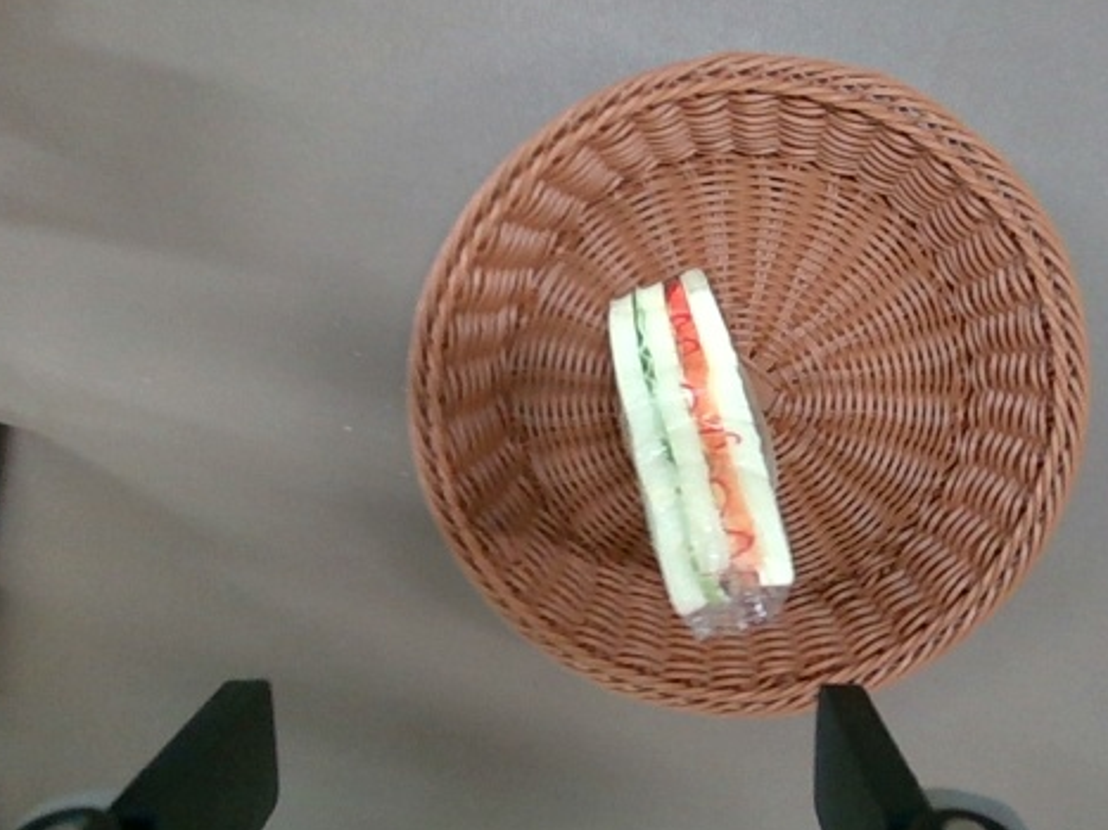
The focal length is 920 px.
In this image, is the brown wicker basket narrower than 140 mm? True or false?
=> false
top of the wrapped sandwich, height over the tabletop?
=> roughly 131 mm
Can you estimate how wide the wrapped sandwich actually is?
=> roughly 53 mm
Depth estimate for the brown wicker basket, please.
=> roughly 424 mm
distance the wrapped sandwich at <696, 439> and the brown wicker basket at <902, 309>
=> roughly 129 mm
